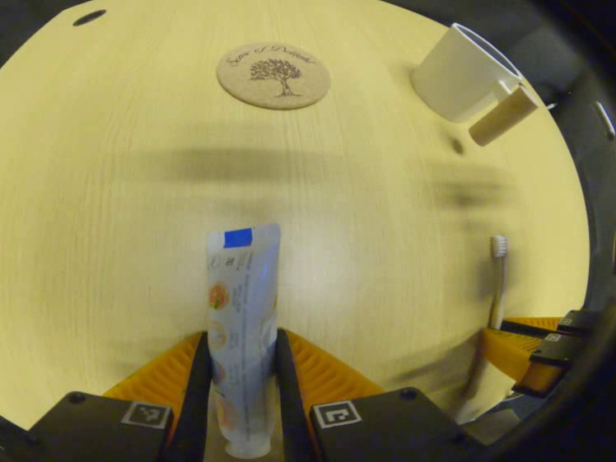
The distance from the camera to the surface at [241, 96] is 7.0 inches.
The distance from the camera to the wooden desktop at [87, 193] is 5.4 inches.
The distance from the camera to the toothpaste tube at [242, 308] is 4.3 inches.
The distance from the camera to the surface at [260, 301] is 4.5 inches.
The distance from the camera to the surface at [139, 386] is 2.9 inches.
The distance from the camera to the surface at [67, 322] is 4.5 inches.
